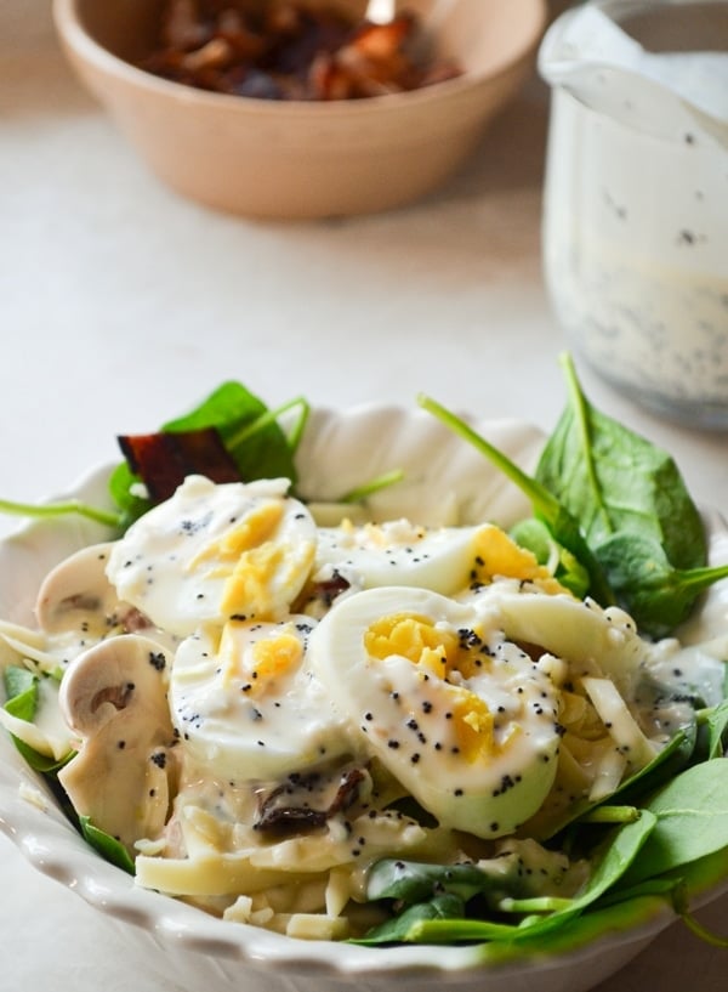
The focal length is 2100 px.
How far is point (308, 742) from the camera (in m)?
0.40
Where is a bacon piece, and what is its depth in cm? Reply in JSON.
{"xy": [177, 459], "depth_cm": 48.9}
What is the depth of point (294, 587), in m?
0.43
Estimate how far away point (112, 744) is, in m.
0.41
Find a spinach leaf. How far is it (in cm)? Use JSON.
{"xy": [534, 908], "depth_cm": 37.8}
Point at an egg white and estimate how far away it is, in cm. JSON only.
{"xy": [448, 713], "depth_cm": 39.8}
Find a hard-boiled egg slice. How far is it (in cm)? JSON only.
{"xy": [422, 556], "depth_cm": 44.4}
